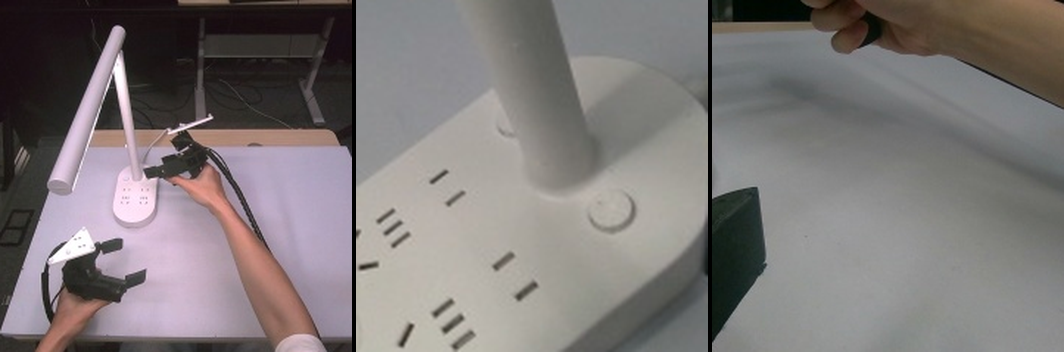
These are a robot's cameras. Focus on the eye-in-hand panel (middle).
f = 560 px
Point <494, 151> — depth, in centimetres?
Point <494, 151> sits 20.6 cm from the camera.
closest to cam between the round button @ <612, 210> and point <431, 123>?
The nearer to the camera, of the round button @ <612, 210> and point <431, 123>, is the round button @ <612, 210>.
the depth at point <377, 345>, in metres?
The depth of point <377, 345> is 0.177 m.
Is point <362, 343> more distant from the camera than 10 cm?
yep
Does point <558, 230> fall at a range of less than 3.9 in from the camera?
nope
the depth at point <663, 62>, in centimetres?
In camera coordinates, point <663, 62> has a depth of 25.1 cm.
